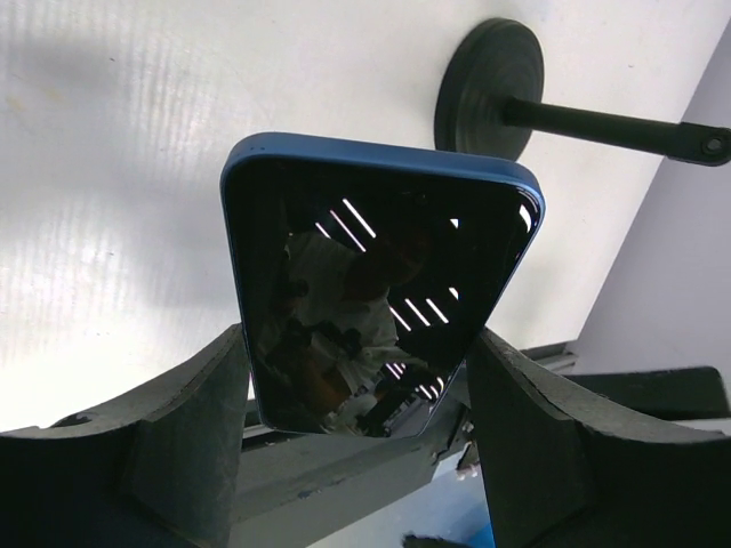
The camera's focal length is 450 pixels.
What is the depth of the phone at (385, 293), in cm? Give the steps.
Actual span: about 6.9 cm
Edge pixels: (235, 276), (493, 306)
Span in the image = sqrt((493 - 235)^2 + (306 - 276)^2) = 260 px
Depth = focal length * actual span / span in the image = 450 * 6.9 / 260 = 11.9 cm
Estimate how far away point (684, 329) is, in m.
0.710
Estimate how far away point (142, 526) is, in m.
0.070
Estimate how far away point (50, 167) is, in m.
0.160
